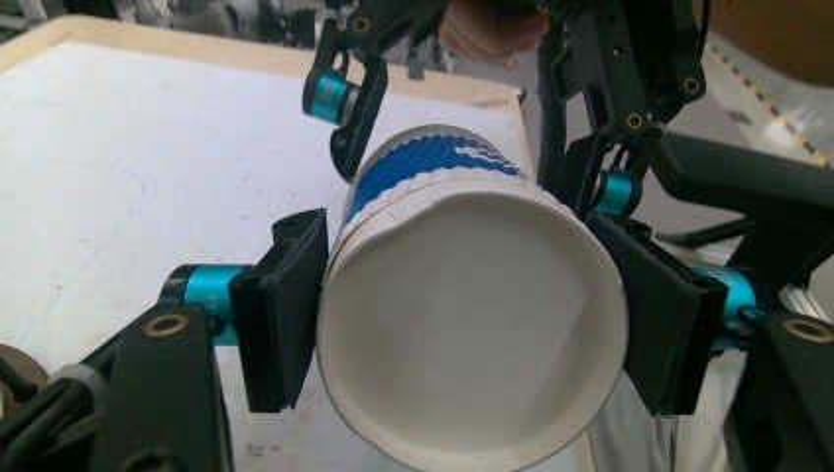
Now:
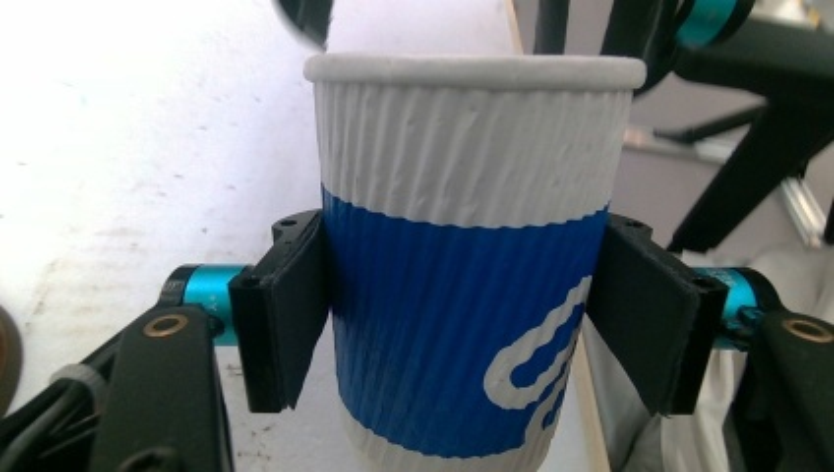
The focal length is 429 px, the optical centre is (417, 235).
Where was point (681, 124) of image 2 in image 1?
[683, 230]
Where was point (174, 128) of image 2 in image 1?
[218, 216]
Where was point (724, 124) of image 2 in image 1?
[722, 232]
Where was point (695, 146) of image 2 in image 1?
[697, 251]
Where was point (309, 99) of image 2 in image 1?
[340, 197]
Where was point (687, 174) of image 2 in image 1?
hidden
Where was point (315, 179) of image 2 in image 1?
hidden
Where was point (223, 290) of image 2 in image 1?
on the gripper
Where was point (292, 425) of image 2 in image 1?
out of view
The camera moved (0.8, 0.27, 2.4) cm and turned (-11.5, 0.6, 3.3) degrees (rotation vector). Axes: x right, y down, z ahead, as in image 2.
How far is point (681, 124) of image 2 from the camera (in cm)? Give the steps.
Same point in image 1: (683, 230)
Lens distortion: small
Corrected for the turn = (683, 230) rotated by (11.5, -0.6, -3.3) degrees = (680, 127)
Shift in y = 127 - 124 = 3 px, too small to triangulate
Depth by eye: about 125.3 cm
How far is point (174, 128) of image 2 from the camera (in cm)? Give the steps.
Same point in image 1: (218, 216)
Lens distortion: small
Corrected for the turn = (218, 216) rotated by (11.5, -0.6, -3.3) degrees = (204, 140)
Shift in x = 204 - 174 = 30 px
Pixels from centre = 204 - 417 = -213 px
Depth = (focal length * move right - pixels from centre * move ahead) / shift = (429 * 0.8 - (-213) * 2.4) / 30 = (343.2 - (-511.2)) / 30 = 854.4 / 30 = 28.5 cm
